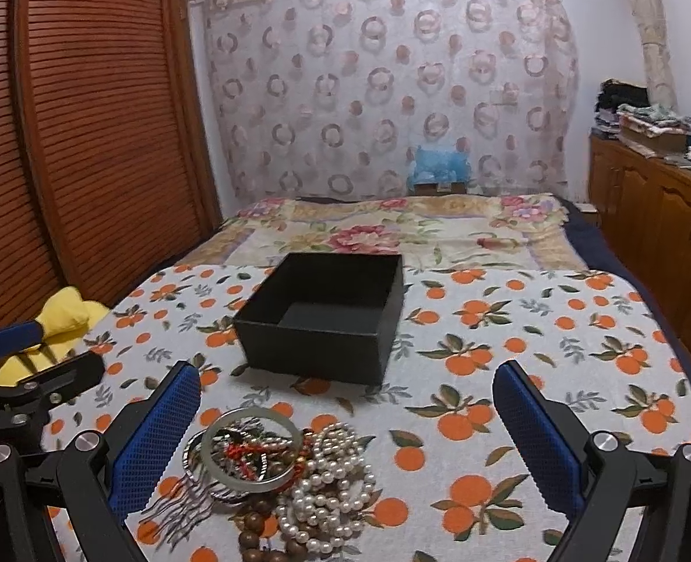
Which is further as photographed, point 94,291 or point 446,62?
point 446,62

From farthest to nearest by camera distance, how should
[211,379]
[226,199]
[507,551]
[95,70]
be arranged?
[226,199], [95,70], [211,379], [507,551]

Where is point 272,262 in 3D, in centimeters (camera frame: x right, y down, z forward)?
(-24.2, -6.0, 117.2)

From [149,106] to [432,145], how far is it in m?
1.581

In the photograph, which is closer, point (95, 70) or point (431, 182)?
point (95, 70)

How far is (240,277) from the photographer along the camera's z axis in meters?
0.476

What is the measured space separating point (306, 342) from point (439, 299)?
16.7cm

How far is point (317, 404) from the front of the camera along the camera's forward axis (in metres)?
0.277

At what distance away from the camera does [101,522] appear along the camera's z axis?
1.72 inches

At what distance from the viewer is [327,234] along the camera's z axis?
53.09 inches

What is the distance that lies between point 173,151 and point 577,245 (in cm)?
151.1

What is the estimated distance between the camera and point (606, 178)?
1593 millimetres

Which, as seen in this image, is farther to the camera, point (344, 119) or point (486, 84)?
point (344, 119)

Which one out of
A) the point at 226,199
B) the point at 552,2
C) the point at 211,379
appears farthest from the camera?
the point at 226,199

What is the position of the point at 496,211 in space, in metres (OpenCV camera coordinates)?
(0.599, -0.272, 1.316)

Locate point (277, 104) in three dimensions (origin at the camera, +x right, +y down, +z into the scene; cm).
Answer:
(-43.5, -111.0, 204.1)

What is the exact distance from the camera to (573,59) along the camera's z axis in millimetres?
1486

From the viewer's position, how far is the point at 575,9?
4.326 feet

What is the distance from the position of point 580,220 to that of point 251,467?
1.402m

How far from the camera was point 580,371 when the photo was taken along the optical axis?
25.5 centimetres

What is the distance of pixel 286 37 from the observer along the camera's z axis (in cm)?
181.0

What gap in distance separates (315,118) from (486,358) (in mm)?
2081

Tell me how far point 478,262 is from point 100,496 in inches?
41.37
